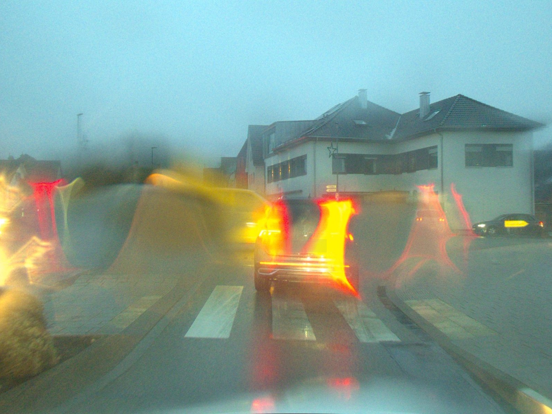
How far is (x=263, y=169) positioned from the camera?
219ft

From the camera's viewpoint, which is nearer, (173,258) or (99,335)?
(99,335)

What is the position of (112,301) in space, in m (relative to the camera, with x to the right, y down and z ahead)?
(-2.51, 1.37, 8.63)

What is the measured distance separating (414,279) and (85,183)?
36307 millimetres

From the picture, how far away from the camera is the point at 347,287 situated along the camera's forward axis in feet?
28.6

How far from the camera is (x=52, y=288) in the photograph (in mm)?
10177

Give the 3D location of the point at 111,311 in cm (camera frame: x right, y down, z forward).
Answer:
(-226, 137, 777)

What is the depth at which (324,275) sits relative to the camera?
8.77 metres

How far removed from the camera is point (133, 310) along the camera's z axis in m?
7.85

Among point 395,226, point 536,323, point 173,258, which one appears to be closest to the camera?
point 536,323

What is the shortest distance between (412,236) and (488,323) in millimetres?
20789

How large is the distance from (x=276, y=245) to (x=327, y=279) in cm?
96

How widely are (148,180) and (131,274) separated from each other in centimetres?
251

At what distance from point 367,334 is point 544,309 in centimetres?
279

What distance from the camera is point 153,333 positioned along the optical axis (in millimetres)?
6649

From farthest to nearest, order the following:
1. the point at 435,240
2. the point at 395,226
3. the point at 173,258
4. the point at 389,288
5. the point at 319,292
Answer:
the point at 395,226 → the point at 435,240 → the point at 173,258 → the point at 389,288 → the point at 319,292

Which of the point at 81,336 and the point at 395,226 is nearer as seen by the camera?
the point at 81,336

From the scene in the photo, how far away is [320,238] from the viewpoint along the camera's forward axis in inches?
351

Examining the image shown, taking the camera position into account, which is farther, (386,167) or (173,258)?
(386,167)

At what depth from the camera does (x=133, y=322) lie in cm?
709

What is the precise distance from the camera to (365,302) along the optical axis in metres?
8.96

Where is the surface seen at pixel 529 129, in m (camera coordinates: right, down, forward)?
(19.39, -5.63, 42.07)

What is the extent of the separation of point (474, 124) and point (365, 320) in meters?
38.0
